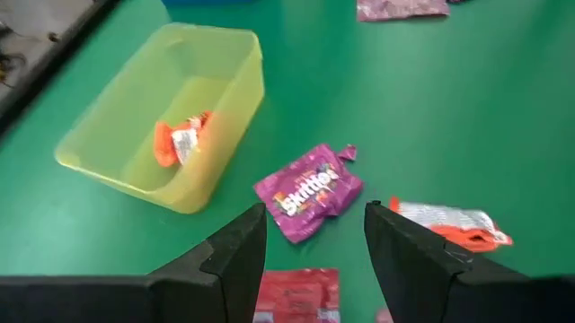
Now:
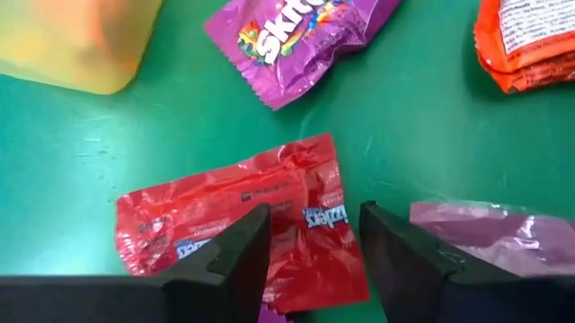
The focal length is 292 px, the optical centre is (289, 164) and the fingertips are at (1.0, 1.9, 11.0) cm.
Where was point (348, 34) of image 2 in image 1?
[330, 208]
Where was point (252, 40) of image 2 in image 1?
[280, 200]
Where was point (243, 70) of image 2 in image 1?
[275, 216]
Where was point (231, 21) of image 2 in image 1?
[270, 188]
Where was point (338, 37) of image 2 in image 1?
[325, 209]
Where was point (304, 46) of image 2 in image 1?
[309, 210]
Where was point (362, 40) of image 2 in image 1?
[337, 213]
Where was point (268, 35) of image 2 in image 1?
[290, 200]
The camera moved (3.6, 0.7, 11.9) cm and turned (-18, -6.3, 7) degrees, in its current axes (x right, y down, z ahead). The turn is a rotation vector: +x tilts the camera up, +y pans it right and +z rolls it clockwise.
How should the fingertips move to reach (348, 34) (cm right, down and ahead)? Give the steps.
Same point in image 1: (330, 208)
Lens distortion: small
Without the rotation = (330, 208) rotated by (18, 6.3, -7) degrees = (363, 108)
Shift in y = 108 - 34 = 74 px
Pixels from centre = 108 - 164 = -56 px
Depth = (focal length * move down - pixels from centre * move ahead) / shift = (292 * 0.7 - (-56) * 11.9) / 74 = (204.4 - (-666.4)) / 74 = 870.8 / 74 = 11.8 cm
Right of the camera = (x - centre x) * depth / focal length = (348 - 289) * 11.8 / 292 = 2.4 cm
Down from the camera = (y - centre y) * depth / focal length = (34 - 164) * 11.8 / 292 = -5.3 cm
From the fingertips = (right, down, depth) - fingertips = (2.4, -5.3, 11.8) - (1.0, 1.9, 11.0) = (1.4, -7.2, 0.8) cm
Is that point where the fingertips would close? no
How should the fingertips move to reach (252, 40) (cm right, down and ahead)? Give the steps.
Same point in image 1: (280, 200)
Lens distortion: small
Without the rotation = (280, 200) rotated by (18, 6.3, -7) degrees = (311, 106)
Shift in y = 106 - 40 = 66 px
Pixels from centre = 106 - 164 = -58 px
Depth = (focal length * move down - pixels from centre * move ahead) / shift = (292 * 0.7 - (-58) * 11.9) / 66 = (204.4 - (-690.2)) / 66 = 894.6 / 66 = 13.6 cm
Right of the camera = (x - centre x) * depth / focal length = (252 - 289) * 13.6 / 292 = -1.7 cm
Down from the camera = (y - centre y) * depth / focal length = (40 - 164) * 13.6 / 292 = -5.8 cm
From the fingertips = (right, down, depth) - fingertips = (-1.7, -5.8, 13.6) - (1.0, 1.9, 11.0) = (-2.7, -7.7, 2.6) cm
Is that point where the fingertips would close? no
